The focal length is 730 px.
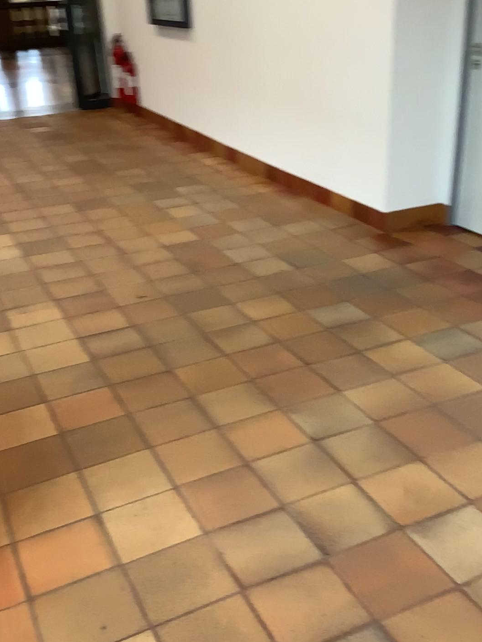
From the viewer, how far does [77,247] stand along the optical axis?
173 inches

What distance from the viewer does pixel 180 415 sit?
267cm

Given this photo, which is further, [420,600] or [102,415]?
[102,415]

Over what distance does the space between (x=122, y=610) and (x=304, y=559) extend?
0.50 meters

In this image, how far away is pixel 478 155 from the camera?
159 inches

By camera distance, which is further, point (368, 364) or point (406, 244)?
point (406, 244)

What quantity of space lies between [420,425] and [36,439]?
1.36 m

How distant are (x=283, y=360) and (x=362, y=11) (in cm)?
215

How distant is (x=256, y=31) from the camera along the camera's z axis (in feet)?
16.5

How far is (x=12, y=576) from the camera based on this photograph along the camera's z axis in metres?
1.97

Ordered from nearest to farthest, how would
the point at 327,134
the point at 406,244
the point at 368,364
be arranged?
the point at 368,364 → the point at 406,244 → the point at 327,134

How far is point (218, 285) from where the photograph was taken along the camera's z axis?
3794 millimetres

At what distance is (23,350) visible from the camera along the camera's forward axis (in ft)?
10.6

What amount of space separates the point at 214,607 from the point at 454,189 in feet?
10.3

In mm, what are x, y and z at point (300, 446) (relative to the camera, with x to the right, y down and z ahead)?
(203, 427, 2458)

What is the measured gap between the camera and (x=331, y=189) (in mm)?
4702

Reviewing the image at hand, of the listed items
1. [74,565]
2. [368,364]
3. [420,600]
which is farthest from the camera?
[368,364]

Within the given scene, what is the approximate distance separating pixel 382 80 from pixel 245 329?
1.77 meters

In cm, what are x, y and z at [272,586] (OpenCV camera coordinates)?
(8, 70, 189)

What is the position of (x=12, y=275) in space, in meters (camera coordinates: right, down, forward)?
(-1.25, -0.25, 4.06)

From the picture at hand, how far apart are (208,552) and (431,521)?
653 millimetres

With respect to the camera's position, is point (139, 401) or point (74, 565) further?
point (139, 401)

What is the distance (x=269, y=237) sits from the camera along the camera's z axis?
443cm
